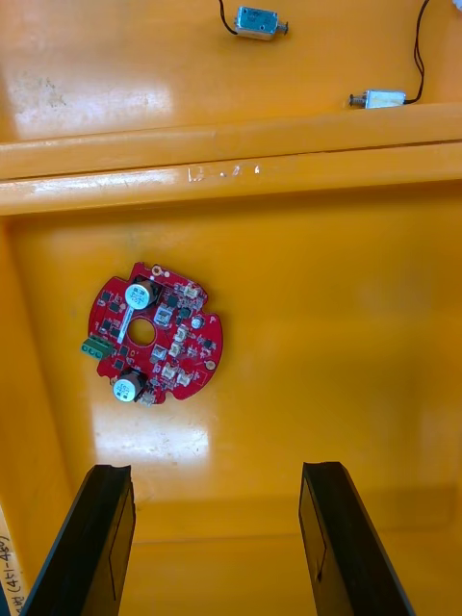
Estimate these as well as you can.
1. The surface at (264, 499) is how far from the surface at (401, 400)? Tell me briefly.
Approximately 0.129 meters.
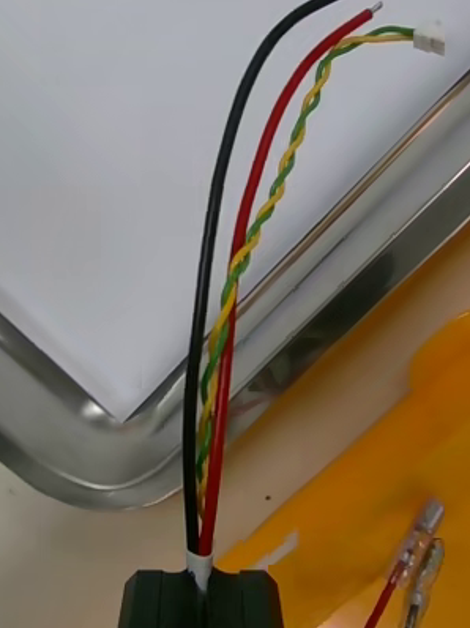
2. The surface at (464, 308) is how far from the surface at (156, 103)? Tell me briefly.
Approximately 0.117 meters.
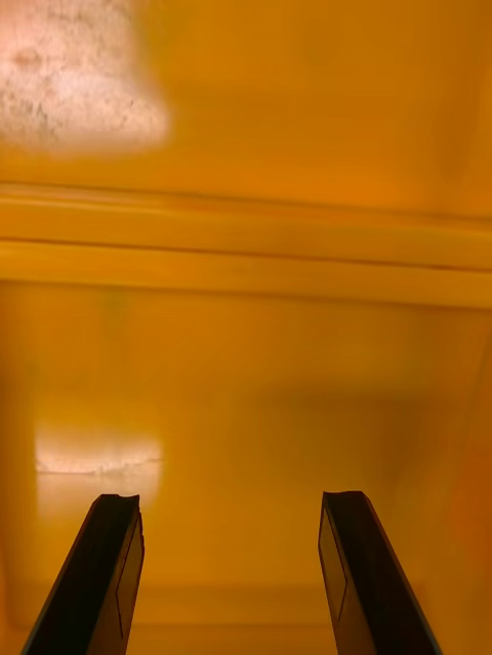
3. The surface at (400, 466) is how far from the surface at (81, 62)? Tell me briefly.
Approximately 0.292 meters.
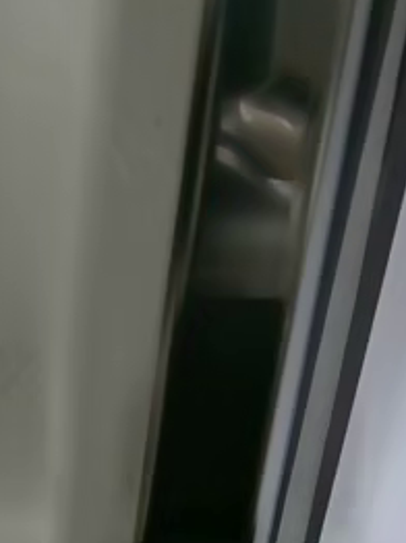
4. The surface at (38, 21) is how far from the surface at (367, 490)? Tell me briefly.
Approximately 0.075 meters.
